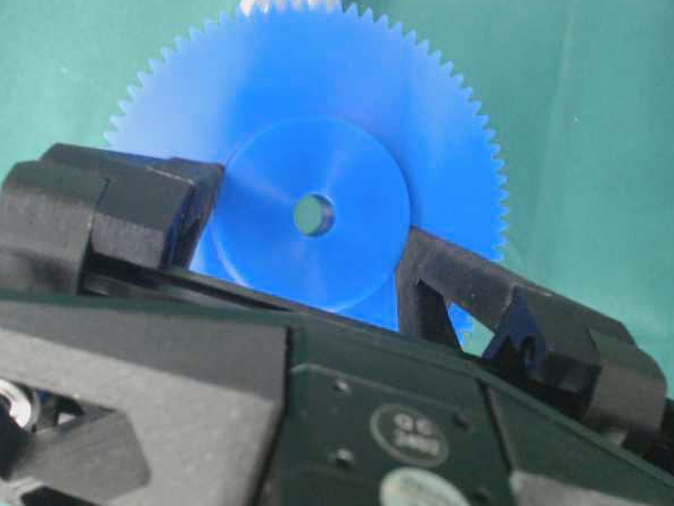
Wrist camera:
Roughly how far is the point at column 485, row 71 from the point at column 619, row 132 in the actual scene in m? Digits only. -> 0.063
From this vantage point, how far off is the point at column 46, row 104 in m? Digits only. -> 0.276
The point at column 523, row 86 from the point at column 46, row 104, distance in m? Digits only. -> 0.184
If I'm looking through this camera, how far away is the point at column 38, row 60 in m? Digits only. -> 0.272
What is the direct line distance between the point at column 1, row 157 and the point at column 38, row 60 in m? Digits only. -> 0.039
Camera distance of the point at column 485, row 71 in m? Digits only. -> 0.292
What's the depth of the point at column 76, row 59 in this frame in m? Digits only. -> 0.274
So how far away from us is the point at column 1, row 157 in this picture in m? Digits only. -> 0.279
